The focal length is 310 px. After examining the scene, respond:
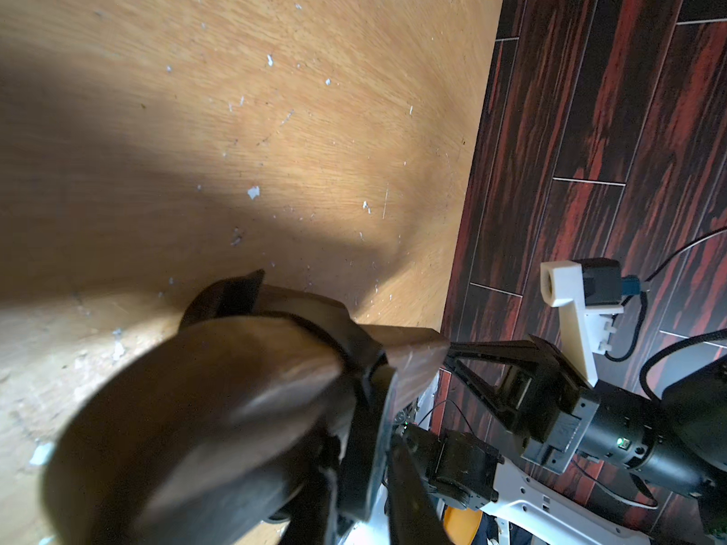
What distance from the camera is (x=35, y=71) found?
8.0cm

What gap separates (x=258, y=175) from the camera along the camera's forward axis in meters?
0.15

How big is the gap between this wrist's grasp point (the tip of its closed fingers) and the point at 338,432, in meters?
0.008

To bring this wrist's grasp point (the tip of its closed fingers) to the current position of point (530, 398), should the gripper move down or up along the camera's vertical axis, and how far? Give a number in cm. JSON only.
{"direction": "down", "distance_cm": 4.1}

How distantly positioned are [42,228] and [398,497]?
0.12 meters

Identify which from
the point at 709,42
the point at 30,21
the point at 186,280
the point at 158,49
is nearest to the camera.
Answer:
the point at 30,21

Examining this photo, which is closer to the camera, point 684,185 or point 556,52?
point 684,185

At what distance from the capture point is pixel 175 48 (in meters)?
0.11

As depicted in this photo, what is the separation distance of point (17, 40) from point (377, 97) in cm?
20.3

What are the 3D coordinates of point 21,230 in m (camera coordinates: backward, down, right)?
(-0.083, -0.011, -0.096)

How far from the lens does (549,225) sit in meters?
0.61

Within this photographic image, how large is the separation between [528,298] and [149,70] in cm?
69.6

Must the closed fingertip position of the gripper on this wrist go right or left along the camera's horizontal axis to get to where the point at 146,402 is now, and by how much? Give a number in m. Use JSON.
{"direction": "left", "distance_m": 0.039}

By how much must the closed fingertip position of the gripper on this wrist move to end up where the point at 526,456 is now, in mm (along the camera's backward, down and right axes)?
(-137, 78, 124)

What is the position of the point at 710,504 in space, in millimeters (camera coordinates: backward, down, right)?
(-205, 145, 231)

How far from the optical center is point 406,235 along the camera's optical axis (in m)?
0.36

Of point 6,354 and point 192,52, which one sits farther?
point 192,52

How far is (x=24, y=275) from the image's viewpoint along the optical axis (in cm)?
8.6

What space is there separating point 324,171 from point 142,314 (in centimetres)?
12.7

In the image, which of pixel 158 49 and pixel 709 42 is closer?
pixel 158 49

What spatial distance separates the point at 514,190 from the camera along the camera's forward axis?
0.62 m

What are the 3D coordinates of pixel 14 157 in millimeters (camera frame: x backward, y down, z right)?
(-80, -29, -93)

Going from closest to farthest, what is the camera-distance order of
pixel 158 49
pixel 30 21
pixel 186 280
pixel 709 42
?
pixel 30 21
pixel 158 49
pixel 186 280
pixel 709 42

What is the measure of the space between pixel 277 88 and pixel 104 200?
0.09 metres

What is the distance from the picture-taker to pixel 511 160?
2.023ft

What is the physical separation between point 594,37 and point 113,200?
73.3 cm

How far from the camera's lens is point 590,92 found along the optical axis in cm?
54.7
